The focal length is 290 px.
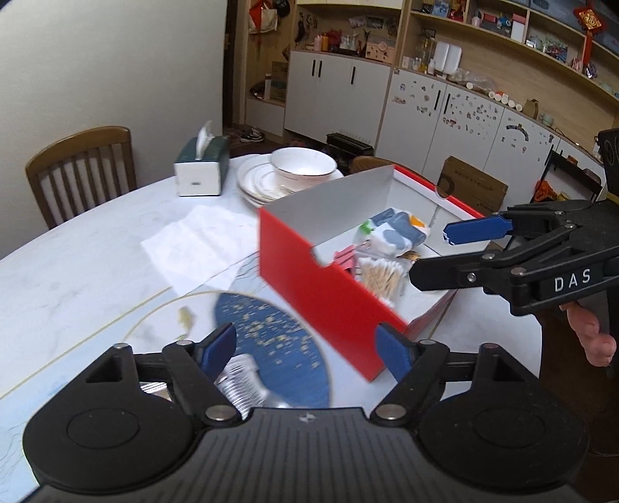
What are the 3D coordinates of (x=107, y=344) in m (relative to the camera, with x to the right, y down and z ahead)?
(-0.237, 0.104, 0.275)

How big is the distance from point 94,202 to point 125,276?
2.844 feet

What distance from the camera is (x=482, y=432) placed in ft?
0.150

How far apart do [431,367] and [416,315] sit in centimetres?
30.7

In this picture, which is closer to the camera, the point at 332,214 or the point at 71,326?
the point at 71,326

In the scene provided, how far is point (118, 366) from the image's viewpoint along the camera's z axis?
0.076 metres

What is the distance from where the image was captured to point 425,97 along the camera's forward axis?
1612 mm

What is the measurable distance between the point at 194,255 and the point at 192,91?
1027 millimetres

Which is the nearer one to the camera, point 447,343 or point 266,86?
point 447,343

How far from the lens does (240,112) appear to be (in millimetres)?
2864

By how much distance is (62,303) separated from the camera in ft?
0.982

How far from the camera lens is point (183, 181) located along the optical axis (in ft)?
1.630

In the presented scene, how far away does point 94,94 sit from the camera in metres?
0.725

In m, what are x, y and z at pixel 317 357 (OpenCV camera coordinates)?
(0.012, 0.110, 0.309)

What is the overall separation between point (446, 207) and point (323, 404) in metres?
0.344

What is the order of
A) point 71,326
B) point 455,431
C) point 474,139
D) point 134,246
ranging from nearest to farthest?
point 455,431
point 71,326
point 134,246
point 474,139

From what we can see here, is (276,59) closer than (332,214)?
No

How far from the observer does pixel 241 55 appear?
95.33 inches

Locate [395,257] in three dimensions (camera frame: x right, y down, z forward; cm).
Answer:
(11.9, -0.1, 37.5)

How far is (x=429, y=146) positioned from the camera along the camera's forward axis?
5.782 feet

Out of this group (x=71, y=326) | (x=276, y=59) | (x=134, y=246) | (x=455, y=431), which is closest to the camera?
(x=455, y=431)

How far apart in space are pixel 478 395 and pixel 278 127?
2.950 metres

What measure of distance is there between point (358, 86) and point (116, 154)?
1.751 metres
